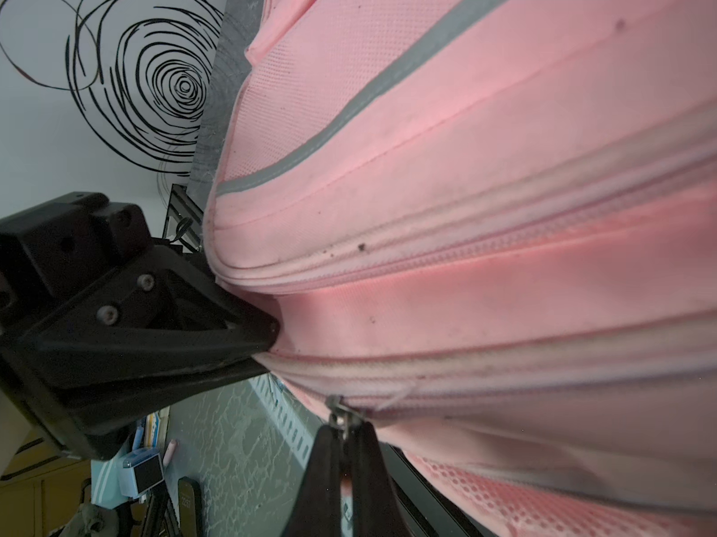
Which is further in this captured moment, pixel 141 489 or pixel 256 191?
pixel 141 489

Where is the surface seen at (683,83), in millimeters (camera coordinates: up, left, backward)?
(28, -52, -50)

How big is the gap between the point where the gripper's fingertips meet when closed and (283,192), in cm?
8.6

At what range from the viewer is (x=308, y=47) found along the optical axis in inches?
5.32

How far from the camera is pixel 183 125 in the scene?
59.8 cm

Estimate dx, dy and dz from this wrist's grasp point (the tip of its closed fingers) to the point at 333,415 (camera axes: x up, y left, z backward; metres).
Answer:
(0.010, 0.001, 0.008)

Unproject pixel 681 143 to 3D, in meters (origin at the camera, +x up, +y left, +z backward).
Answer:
(0.018, -0.049, -0.048)

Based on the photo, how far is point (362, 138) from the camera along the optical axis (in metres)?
0.090

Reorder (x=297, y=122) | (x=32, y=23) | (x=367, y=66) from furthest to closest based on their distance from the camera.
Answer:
(x=32, y=23)
(x=297, y=122)
(x=367, y=66)

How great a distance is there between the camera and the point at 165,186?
0.624 m

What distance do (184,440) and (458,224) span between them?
2.189 feet

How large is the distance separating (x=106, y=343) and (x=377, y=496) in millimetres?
99

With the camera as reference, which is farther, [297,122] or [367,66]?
[297,122]

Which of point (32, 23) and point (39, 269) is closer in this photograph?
point (39, 269)

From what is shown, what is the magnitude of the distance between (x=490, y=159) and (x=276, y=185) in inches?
3.46

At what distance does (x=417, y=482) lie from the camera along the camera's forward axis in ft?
0.812

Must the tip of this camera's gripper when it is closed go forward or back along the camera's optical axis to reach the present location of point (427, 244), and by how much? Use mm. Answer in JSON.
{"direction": "back", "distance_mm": 24}

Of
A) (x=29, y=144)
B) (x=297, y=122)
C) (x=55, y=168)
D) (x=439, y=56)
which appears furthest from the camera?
(x=55, y=168)

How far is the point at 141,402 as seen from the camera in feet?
0.368

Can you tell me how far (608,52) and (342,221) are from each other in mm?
63

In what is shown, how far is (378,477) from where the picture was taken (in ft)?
0.224

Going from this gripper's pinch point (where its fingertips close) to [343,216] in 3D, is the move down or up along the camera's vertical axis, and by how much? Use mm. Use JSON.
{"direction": "up", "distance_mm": 64}

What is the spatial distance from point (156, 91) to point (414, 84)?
0.667 meters

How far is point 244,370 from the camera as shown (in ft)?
0.395

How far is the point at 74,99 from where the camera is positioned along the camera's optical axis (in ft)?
1.561

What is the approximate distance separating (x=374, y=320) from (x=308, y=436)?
29.3 centimetres

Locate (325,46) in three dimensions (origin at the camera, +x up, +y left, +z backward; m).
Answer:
(0.087, 0.014, -0.124)
